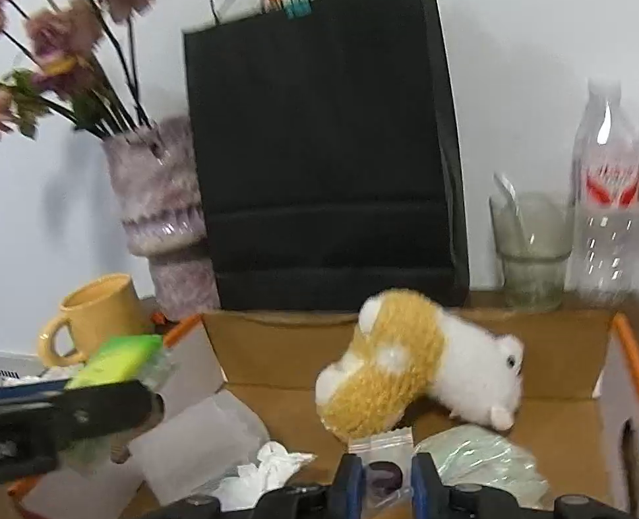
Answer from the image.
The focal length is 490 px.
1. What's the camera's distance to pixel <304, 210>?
0.470 m.
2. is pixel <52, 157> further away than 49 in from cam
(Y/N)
N.
